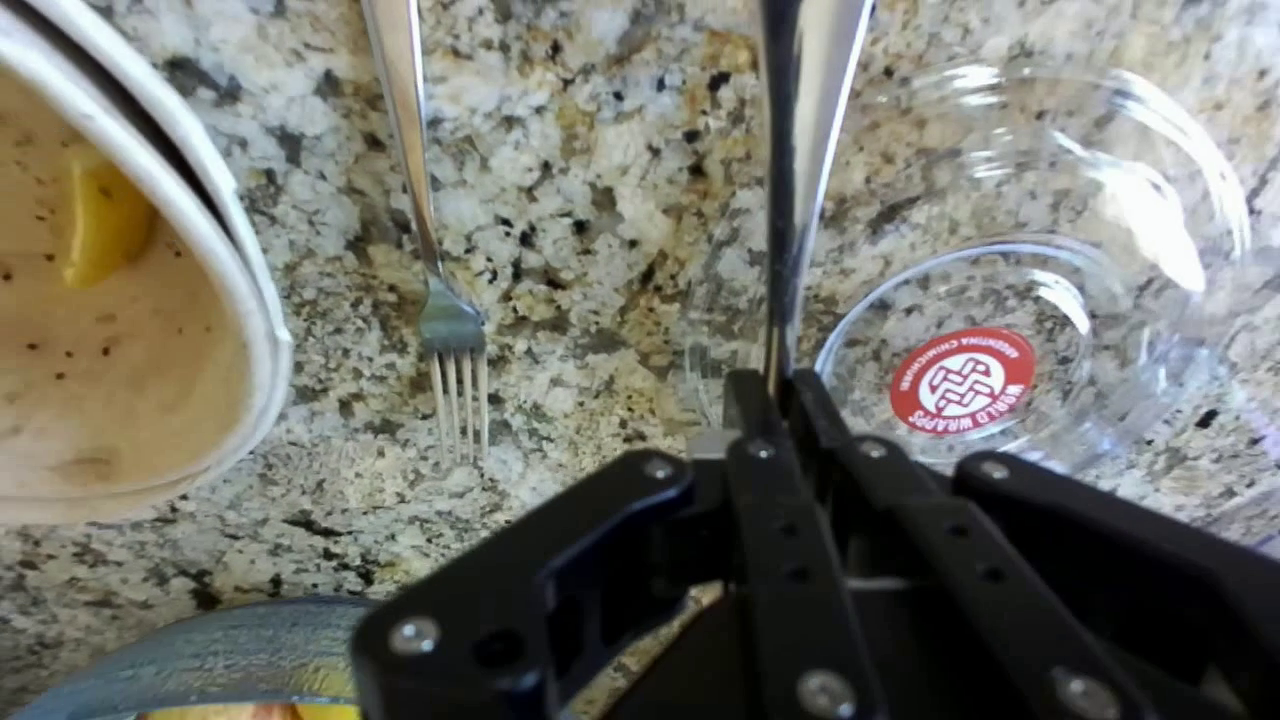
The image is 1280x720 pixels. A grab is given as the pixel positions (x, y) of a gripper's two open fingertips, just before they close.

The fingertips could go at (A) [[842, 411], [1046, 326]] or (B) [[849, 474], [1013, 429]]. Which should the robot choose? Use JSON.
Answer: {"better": "A", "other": "slips"}

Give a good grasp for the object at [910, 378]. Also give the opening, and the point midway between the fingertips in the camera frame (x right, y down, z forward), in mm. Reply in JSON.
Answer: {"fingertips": [[877, 417], [1030, 296]], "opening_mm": 78, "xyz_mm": [126, 0, 303]}

